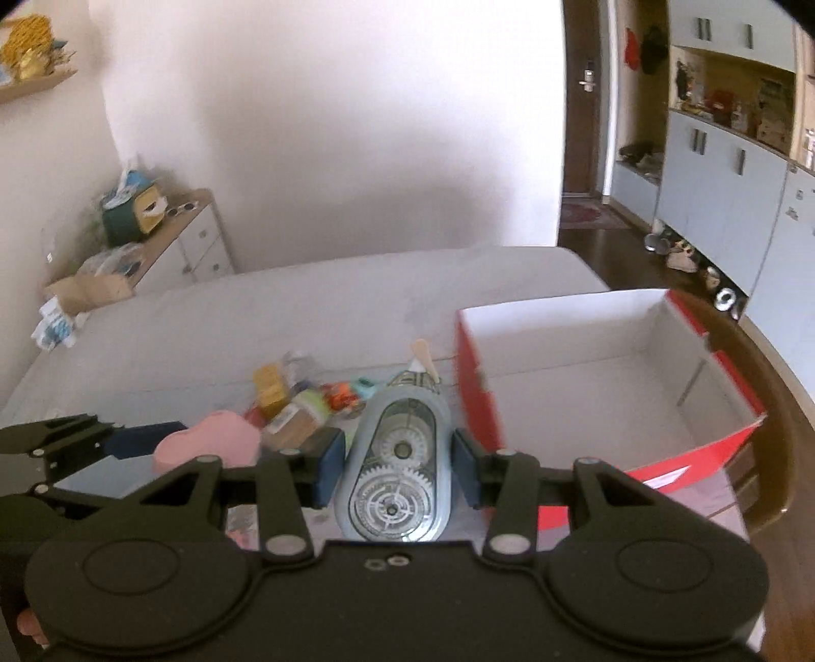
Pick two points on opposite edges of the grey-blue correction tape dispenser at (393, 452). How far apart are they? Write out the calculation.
Real size ≈ 3.3 cm
Opposite edges: (350, 451), (450, 455)
Apparent size = √((450 − 350)² + (455 − 451)²) = 100 px
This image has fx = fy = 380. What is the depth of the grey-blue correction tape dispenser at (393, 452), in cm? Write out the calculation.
Distance from the camera = focal length × real size ÷ apparent size = 380 × 3.3 ÷ 100 = 12.5 cm
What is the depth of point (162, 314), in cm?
61.3
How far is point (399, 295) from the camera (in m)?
0.572
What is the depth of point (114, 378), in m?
0.495
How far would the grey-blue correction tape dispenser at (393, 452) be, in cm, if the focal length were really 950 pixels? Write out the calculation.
Distance from the camera = focal length × real size ÷ apparent size = 950 × 3.3 ÷ 100 = 31.4 cm
